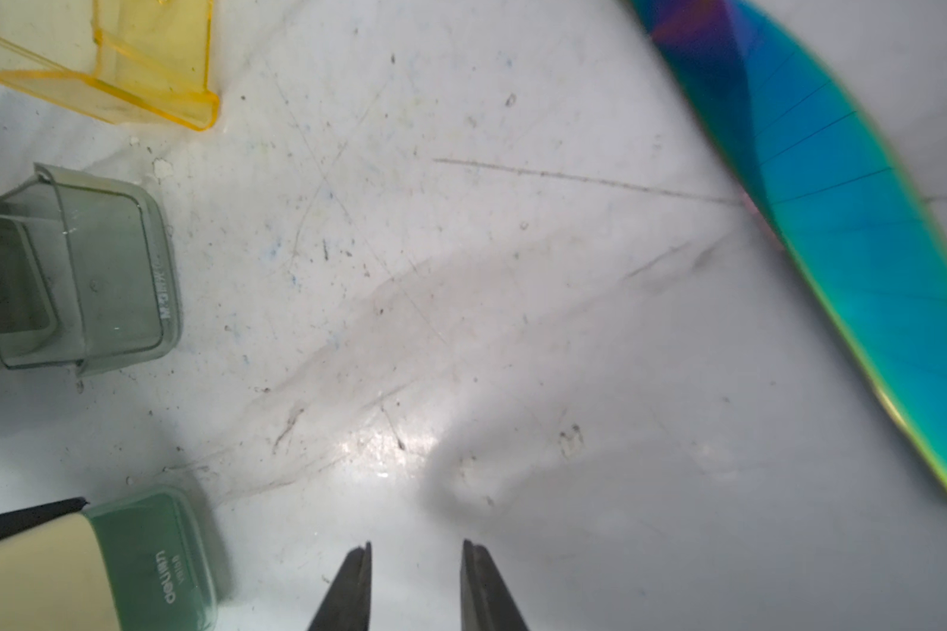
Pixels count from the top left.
the shiny teal strip at pixel (851,231) offset from fingertips: Right: 8 cm, up: 7 cm, forward: 1 cm.
offset to the dark green tray at pixel (153,571), gripper frame: Left: 9 cm, down: 3 cm, forward: 2 cm.
